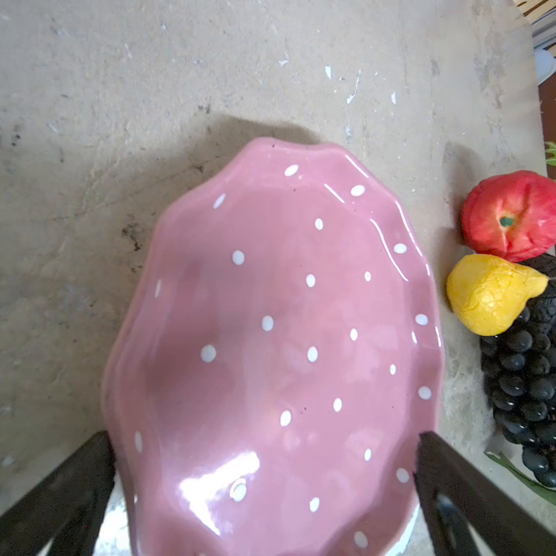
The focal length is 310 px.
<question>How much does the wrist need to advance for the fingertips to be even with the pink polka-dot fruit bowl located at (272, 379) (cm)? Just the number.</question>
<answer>4.4</answer>
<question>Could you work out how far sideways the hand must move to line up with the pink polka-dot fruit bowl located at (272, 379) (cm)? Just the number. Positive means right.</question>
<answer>0.3</answer>
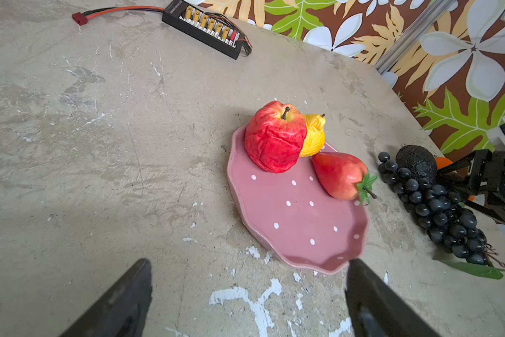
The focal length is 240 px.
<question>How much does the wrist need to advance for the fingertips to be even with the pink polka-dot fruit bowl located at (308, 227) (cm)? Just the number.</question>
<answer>13.9</answer>
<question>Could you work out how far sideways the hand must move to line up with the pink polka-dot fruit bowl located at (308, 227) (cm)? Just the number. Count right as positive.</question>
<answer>6.8</answer>
